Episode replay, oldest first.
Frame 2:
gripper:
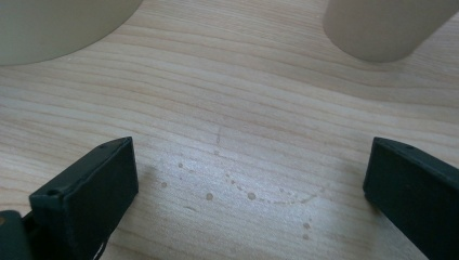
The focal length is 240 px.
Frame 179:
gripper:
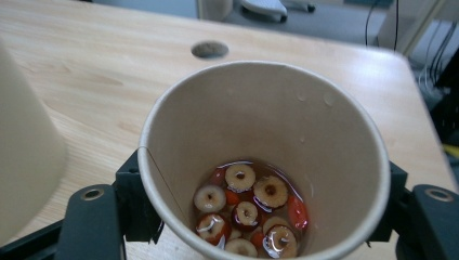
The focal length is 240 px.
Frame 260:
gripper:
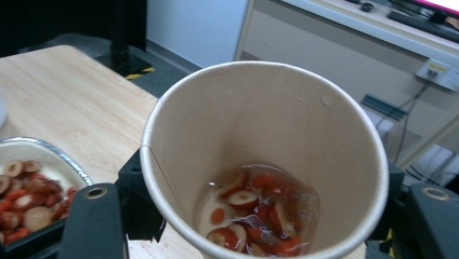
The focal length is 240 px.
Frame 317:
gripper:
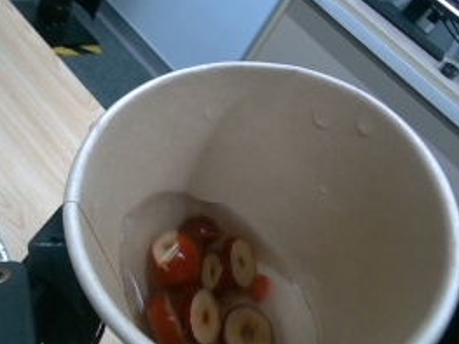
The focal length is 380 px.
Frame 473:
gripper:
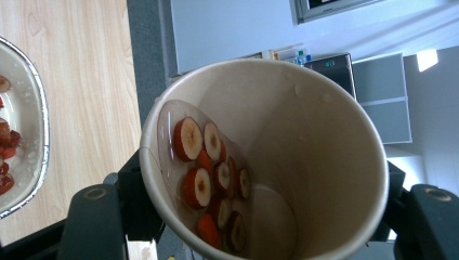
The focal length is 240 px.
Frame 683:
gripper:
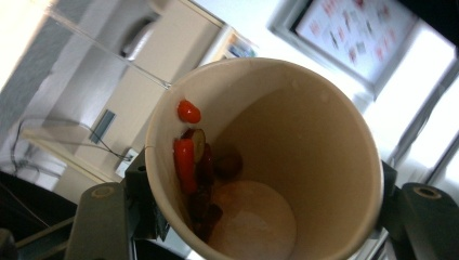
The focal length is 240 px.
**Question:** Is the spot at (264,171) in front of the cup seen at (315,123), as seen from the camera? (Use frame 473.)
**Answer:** No.

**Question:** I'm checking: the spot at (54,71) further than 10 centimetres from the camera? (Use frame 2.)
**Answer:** Yes.

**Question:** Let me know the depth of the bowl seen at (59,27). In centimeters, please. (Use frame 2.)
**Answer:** 11.9

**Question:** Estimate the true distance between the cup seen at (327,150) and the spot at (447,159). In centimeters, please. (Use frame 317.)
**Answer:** 131.3

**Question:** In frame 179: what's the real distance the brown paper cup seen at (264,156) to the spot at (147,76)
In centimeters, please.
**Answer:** 18.9

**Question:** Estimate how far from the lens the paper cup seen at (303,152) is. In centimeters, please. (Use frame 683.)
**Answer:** 11.6

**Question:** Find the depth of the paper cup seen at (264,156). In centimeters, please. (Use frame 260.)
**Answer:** 13.7

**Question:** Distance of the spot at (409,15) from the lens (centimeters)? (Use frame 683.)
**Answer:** 140.4

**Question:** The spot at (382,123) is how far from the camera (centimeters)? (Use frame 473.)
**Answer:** 185.9

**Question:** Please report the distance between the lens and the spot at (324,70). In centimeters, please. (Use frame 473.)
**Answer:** 167.4

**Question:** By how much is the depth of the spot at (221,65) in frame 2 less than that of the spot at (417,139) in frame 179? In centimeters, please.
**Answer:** 8.4

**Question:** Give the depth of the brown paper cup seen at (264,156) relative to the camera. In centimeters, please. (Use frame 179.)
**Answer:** 14.1

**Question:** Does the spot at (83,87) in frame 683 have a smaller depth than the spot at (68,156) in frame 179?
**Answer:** No.

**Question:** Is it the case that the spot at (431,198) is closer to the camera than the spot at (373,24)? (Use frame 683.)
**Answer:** Yes.

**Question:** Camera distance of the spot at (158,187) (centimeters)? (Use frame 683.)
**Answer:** 6.4

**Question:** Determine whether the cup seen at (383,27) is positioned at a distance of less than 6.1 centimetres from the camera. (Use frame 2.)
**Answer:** No.

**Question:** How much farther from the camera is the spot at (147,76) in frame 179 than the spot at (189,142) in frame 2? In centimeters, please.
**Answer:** 16.3

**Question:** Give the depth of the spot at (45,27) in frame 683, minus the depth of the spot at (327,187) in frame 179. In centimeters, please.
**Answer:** 102.2

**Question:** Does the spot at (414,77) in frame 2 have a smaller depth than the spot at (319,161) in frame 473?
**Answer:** No.

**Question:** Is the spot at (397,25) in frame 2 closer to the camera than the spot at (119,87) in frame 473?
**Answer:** Yes.

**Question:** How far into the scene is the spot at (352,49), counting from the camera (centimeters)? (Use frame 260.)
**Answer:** 117.2

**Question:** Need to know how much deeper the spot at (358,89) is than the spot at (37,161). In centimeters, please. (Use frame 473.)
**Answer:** 169.8

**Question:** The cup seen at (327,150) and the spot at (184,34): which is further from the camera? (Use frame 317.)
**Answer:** spot at (184,34)

